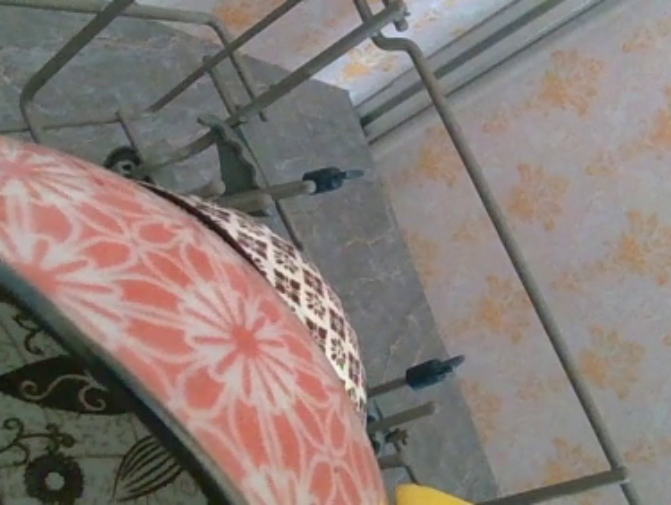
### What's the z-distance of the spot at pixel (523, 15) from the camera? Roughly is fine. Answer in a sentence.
From the lens, the spot at pixel (523, 15) is about 53 centimetres away.

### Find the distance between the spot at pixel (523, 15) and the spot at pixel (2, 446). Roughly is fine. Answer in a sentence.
The Euclidean distance from the spot at pixel (523, 15) to the spot at pixel (2, 446) measures 50 centimetres.

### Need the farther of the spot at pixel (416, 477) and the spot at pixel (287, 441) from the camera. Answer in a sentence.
Checking the spot at pixel (416, 477) against the spot at pixel (287, 441), the farther from the camera turns out to be the spot at pixel (416, 477).

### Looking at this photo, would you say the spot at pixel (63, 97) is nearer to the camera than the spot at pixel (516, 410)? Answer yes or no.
yes

